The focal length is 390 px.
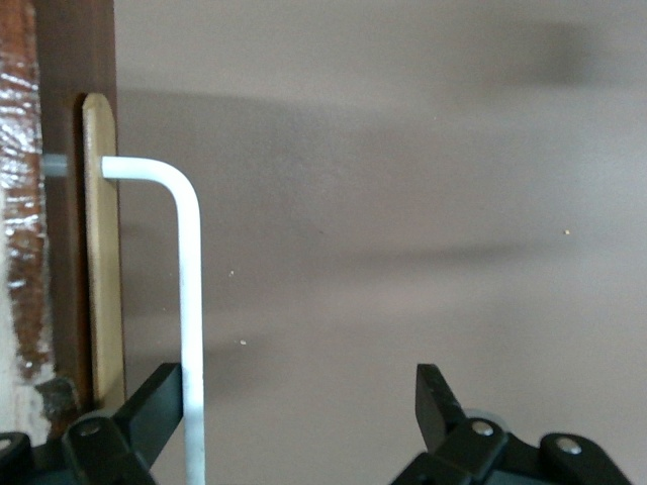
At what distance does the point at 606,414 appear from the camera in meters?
0.401

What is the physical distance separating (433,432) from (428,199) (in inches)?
9.32

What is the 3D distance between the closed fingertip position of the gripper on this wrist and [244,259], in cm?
15.4

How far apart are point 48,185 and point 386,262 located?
0.255 metres

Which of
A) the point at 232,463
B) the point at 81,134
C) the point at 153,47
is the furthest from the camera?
the point at 232,463

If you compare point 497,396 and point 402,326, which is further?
point 497,396

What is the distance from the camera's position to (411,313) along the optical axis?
1.108ft

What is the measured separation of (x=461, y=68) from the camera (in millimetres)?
337

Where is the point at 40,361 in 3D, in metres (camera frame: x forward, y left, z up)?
(0.113, 0.083, -0.033)

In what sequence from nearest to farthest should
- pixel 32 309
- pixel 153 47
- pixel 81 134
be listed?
pixel 32 309, pixel 81 134, pixel 153 47

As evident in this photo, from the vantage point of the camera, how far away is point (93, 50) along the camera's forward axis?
147mm

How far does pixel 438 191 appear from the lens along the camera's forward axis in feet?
1.107

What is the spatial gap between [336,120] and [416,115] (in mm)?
70

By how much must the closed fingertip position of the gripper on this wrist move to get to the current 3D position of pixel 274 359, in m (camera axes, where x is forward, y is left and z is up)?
(0.145, 0.031, -0.027)

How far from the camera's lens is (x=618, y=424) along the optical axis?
1.331 feet

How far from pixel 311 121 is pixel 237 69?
0.219 feet

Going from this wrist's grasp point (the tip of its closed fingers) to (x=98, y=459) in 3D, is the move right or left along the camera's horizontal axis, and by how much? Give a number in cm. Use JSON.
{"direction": "left", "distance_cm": 4.4}

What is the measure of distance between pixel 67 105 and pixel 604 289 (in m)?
0.459

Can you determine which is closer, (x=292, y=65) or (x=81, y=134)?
(x=81, y=134)

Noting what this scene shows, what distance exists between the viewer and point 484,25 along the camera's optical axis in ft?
1.116

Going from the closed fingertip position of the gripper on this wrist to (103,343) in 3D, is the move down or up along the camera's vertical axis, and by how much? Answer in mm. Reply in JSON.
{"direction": "up", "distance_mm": 28}

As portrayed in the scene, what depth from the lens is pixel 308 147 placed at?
0.306 metres

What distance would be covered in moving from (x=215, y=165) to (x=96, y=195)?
16.1 centimetres

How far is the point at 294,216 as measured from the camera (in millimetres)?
307

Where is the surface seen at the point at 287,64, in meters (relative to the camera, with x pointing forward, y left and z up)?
(0.299, 0.030, 0.140)

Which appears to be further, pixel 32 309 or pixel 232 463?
pixel 232 463

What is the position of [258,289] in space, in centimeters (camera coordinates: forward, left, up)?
(30.3, 5.3, -3.3)
